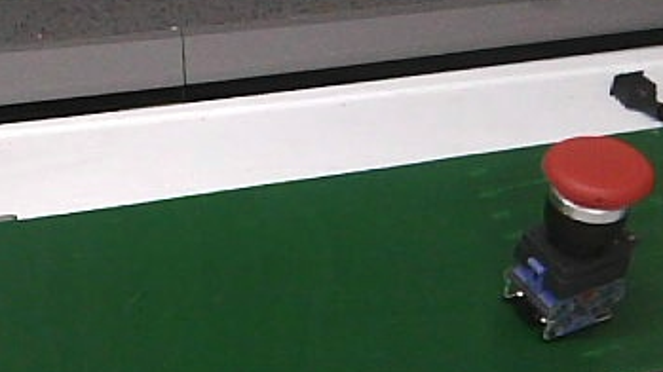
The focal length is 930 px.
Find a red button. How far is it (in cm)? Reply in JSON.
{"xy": [601, 173], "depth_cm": 33.9}
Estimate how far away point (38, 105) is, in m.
0.623
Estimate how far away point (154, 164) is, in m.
0.582
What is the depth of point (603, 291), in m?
0.365
